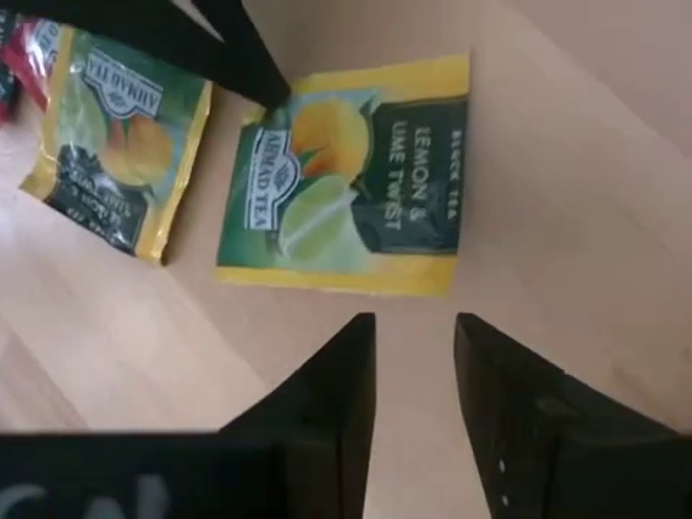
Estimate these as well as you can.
**Is the point at column 619, row 118 or is the point at column 101, row 176 the farther one from the camera?**
the point at column 101, row 176

**Estimate how far from the lens the point at column 222, row 192 is.**
16.6 cm

**Which of these is closer to the viewer: the point at column 666, row 77 or the point at column 157, row 183?**
the point at column 666, row 77

**Calculate the distance from the point at column 157, row 183 to the point at column 149, row 362.**
7.5 cm

**farther from camera: the point at column 212, row 127 than the point at column 149, row 362?**
no

**Give me the direct distance from the point at column 619, row 118 to the point at column 222, row 192.**
12.3 cm

